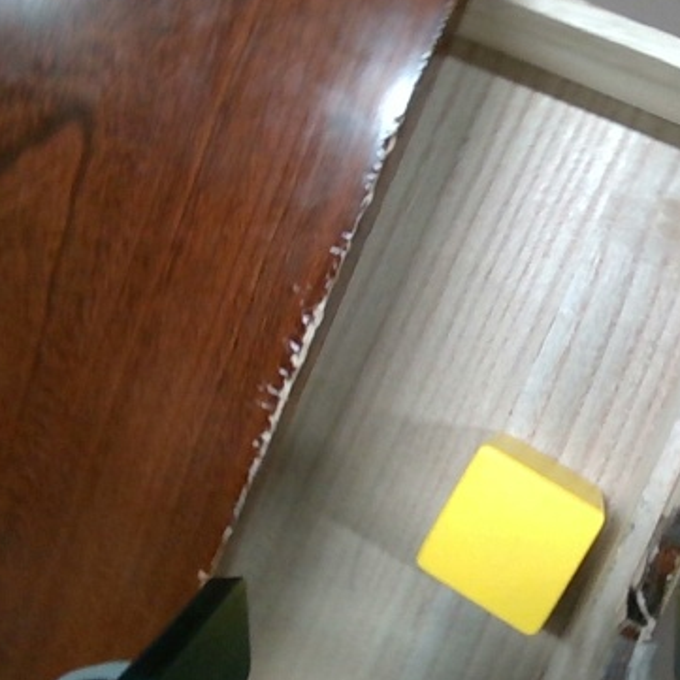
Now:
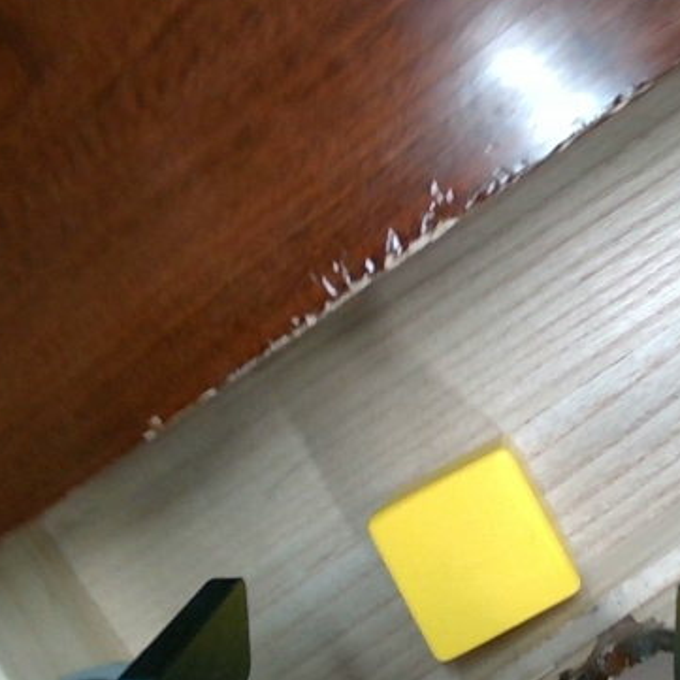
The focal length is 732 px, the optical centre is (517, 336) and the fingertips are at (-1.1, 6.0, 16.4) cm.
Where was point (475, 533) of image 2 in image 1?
[500, 523]
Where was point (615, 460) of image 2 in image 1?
[596, 401]
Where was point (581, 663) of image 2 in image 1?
[642, 574]
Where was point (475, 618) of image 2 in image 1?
[538, 587]
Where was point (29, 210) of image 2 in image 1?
[32, 479]
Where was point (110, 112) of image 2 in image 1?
[47, 376]
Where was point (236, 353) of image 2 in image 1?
[228, 492]
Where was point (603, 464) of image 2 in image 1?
[589, 410]
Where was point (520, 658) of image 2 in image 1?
[598, 599]
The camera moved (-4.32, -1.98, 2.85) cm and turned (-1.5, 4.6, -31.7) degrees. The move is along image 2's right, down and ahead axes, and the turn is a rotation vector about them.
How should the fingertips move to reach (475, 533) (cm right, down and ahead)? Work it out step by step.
Match in image 1: (500, 523)
Lens distortion: small
With the camera's turn undone = (500, 523) rotated by (1.5, -4.6, 31.7) degrees = (353, 453)
Shift in x = 353 - 475 = -122 px
Pixels from centre = 353 - 517 = -164 px
Depth = (focal length * move right - pixels from centre * move ahead) / shift = (732 * (-4.32) - (-164) * 2.85) / (-122) = (-3162.24 - (-467.4)) / (-122) = -2694.84 / (-122) = 22.1 cm
Right of the camera = (x - centre x) * depth / focal length = (475 - 517) * 22.1 / 732 = -1.3 cm
Down from the camera = (y - centre y) * depth / focal length = (533 - 336) * 22.1 / 732 = 5.9 cm
From the fingertips = (right, down, depth) - fingertips = (-1.3, 5.9, 22.1) - (-1.1, 6.0, 16.4) = (-0.2, -0.1, 5.7) cm
Between the fingers? no
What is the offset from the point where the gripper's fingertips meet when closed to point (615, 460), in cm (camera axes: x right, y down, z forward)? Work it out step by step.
Match in image 1: (596, 401)
Lens distortion: small
With the camera's turn undone = (596, 401) rotated by (1.5, -4.6, 31.7) degrees = (499, 398)
Shift in x = 499 - 615 = -116 px
Pixels from centre = 499 - 517 = -18 px
Depth = (focal length * move right - pixels from centre * move ahead) / shift = (732 * (-4.32) - (-18) * 2.85) / (-116) = (-3162.24 - (-51.3)) / (-116) = -3110.94 / (-116) = 26.8 cm
Right of the camera = (x - centre x) * depth / focal length = (615 - 517) * 26.8 / 732 = 3.6 cm
Down from the camera = (y - centre y) * depth / focal length = (460 - 336) * 26.8 / 732 = 4.5 cm
From the fingertips = (right, down, depth) - fingertips = (3.6, 4.5, 26.8) - (-1.1, 6.0, 16.4) = (4.7, -1.5, 10.4) cm
Between the fingers? no
